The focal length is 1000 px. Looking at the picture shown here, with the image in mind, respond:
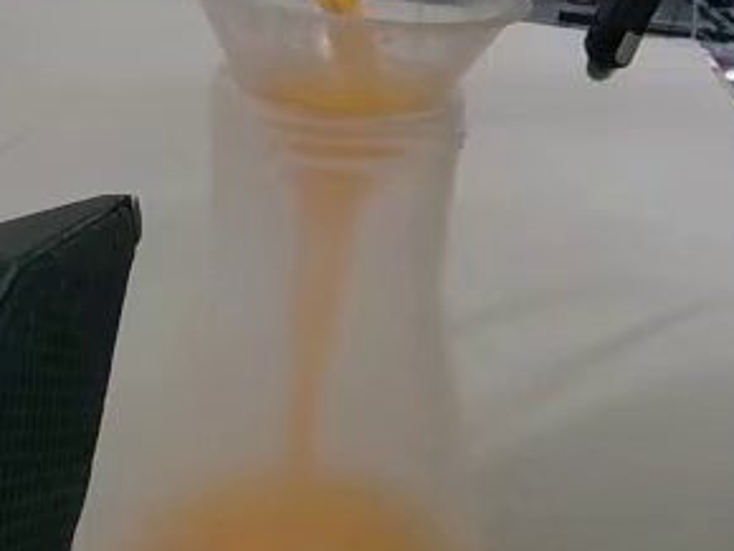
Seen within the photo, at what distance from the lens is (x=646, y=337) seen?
0.35 m

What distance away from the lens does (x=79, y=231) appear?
8.7 centimetres

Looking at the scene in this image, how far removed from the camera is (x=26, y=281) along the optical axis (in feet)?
0.25

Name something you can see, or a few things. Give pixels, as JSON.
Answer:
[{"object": "bottle", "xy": [317, 398]}, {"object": "funnel", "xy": [348, 11]}]

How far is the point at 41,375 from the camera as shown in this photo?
0.249ft

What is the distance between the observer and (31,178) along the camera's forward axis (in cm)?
42.4

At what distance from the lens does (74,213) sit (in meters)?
0.09

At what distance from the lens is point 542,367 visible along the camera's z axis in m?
0.33
